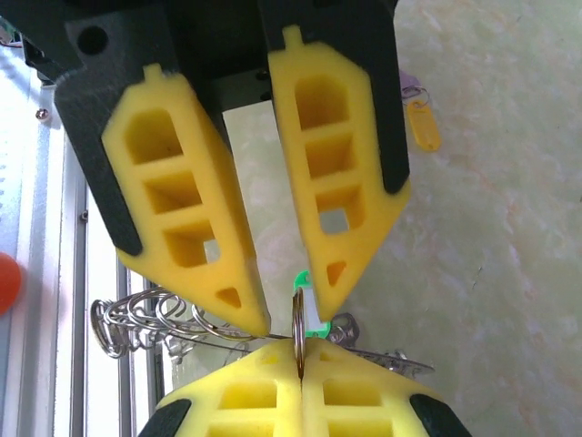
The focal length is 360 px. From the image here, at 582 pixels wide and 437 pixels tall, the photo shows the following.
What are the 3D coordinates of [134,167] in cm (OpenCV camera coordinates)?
(-3.3, -1.0, 7.2)

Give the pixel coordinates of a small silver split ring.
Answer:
(297, 314)

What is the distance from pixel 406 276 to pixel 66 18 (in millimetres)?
240

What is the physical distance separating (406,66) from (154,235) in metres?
0.314

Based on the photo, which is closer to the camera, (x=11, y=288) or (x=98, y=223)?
(x=11, y=288)

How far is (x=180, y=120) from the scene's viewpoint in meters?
0.071

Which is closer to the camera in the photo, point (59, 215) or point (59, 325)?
point (59, 325)

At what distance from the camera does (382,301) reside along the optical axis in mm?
249

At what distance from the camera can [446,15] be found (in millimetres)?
345

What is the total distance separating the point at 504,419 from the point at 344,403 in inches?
8.63

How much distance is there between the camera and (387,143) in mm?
75

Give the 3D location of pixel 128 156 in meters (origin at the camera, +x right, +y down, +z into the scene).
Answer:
(-0.034, -0.013, 0.072)

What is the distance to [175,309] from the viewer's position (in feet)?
0.791

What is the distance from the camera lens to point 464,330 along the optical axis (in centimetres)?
24.5

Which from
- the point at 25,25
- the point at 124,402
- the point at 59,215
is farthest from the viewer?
the point at 59,215

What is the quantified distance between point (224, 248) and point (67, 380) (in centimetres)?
22.1

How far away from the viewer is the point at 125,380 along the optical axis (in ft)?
0.748

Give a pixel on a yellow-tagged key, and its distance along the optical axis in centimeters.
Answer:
(423, 123), 29.9 centimeters

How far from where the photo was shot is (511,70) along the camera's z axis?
324 mm
